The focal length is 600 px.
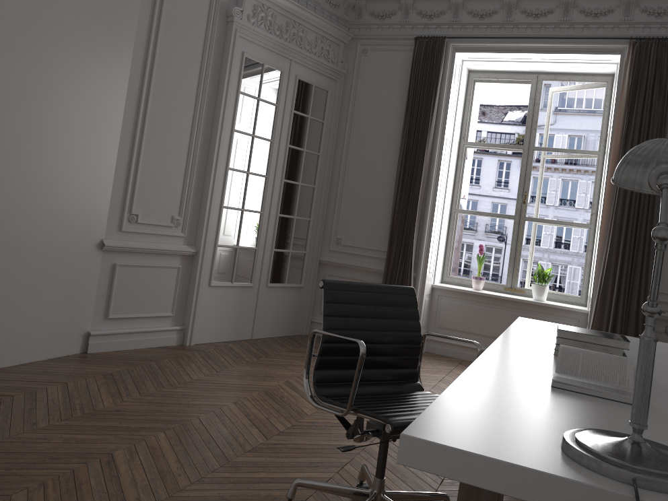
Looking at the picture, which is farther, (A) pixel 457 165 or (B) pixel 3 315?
(A) pixel 457 165

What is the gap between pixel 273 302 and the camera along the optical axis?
18.9 feet

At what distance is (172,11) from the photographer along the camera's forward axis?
4463 mm

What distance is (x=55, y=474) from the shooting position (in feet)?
8.06

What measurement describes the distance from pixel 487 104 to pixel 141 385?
278 inches

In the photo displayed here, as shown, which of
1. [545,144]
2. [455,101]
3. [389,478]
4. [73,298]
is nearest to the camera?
[389,478]

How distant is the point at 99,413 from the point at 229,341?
2.18 m

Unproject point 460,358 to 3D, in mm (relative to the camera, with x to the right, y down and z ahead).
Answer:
(1257, 1071, 6032)

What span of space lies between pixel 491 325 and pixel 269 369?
2455 millimetres

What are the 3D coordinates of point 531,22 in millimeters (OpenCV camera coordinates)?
(1852, -2131, 5427)

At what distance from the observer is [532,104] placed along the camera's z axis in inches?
240

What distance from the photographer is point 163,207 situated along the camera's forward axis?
4.67 metres

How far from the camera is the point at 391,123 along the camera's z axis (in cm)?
599

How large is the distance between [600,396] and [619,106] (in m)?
4.12

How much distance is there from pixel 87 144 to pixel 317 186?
251 centimetres

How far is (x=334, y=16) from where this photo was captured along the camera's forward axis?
592cm

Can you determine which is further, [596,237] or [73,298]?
[596,237]

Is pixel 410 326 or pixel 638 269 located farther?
pixel 638 269

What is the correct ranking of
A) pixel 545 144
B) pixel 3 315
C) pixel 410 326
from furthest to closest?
pixel 545 144 → pixel 3 315 → pixel 410 326

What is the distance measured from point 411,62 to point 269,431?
4070 mm

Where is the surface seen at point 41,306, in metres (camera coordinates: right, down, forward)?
(-1.90, 0.36, 3.90)

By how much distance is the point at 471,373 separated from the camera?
184cm

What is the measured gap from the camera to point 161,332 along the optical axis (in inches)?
189
